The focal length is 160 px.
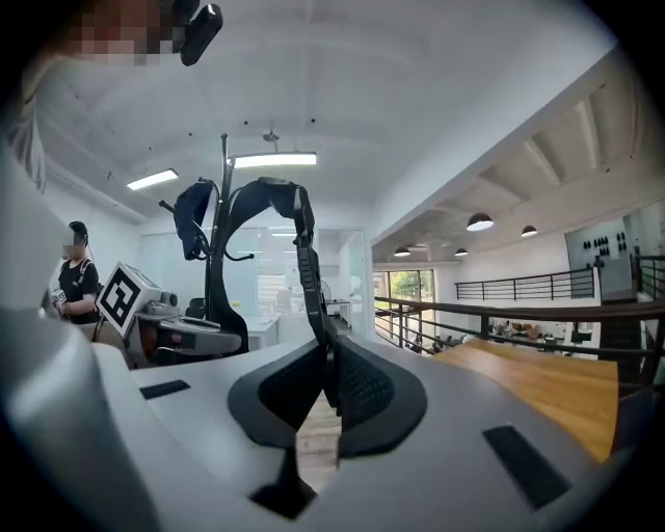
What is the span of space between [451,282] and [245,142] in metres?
7.128

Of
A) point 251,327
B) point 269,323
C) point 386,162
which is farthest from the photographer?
point 386,162

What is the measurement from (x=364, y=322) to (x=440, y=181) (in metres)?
2.606

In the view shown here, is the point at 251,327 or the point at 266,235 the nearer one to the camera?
the point at 251,327

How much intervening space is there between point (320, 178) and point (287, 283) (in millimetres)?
2155

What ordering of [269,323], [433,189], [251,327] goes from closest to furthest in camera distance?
[433,189] < [251,327] < [269,323]

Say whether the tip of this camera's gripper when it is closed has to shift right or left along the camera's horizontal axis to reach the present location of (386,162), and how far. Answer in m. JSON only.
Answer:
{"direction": "right", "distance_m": 0.900}

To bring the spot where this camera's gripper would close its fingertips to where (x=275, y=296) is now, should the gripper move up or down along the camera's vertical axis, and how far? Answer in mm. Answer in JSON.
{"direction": "down", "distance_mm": 509}

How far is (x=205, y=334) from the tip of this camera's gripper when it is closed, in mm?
154

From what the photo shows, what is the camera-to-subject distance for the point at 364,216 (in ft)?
10.071

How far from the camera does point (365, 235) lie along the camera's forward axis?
118.22 inches

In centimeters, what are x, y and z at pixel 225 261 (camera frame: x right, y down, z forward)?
(-192.8, -4.8, 249.0)

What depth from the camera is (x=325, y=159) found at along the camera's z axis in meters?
2.556

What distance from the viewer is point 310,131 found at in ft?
6.666

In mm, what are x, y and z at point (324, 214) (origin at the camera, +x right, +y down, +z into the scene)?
(-172, -954, 2936)

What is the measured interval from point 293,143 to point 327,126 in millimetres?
642

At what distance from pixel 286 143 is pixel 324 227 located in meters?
1.620

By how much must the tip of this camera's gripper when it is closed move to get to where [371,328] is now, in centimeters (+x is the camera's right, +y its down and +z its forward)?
(71.9, 117.1, 268.1)

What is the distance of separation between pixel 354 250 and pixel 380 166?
5.601 feet

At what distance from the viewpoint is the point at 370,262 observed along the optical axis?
2952 millimetres

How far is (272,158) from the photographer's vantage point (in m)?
1.643

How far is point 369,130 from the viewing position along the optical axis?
201.4 cm

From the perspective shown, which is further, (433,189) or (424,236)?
(424,236)

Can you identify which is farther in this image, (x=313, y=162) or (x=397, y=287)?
(x=397, y=287)

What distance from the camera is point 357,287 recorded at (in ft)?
10.541

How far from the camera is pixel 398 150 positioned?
1.912 metres

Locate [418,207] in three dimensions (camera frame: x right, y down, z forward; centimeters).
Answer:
(101.7, -68.4, 169.5)
